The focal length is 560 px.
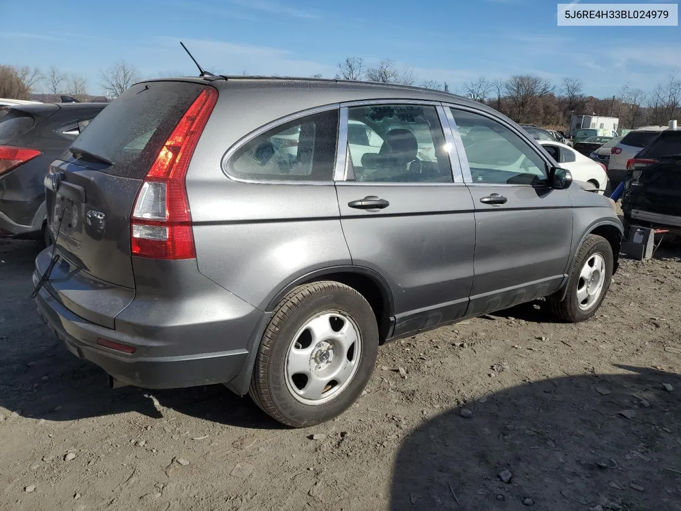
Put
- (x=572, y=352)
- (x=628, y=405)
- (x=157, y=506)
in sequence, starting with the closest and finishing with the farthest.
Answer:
(x=157, y=506), (x=628, y=405), (x=572, y=352)

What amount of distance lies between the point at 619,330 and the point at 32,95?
41.0 meters

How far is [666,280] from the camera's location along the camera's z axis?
636 cm

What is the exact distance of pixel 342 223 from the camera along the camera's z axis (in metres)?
2.92

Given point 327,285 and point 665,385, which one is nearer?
point 327,285

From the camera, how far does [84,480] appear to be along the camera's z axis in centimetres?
259

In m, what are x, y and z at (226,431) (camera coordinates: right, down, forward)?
(-0.62, 0.95, 3.05)

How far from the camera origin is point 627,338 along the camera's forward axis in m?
4.55

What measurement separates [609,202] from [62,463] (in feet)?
15.0

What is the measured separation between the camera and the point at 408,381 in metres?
3.66

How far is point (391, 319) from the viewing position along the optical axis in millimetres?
3305

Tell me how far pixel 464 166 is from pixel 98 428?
267cm

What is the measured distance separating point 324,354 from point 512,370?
5.13 feet

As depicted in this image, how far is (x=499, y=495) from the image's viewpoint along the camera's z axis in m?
2.59

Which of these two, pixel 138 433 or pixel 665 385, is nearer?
pixel 138 433

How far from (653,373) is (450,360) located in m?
1.41

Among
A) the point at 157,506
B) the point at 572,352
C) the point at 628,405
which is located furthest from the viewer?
the point at 572,352

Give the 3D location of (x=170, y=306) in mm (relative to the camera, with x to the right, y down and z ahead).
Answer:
(-748, 224, 2465)

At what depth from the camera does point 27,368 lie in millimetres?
3621

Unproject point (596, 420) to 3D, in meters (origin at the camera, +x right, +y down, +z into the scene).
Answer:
(1.49, 0.96, 3.26)

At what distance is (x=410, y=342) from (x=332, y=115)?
77.9 inches

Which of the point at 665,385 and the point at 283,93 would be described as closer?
the point at 283,93

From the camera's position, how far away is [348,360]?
3.14 metres
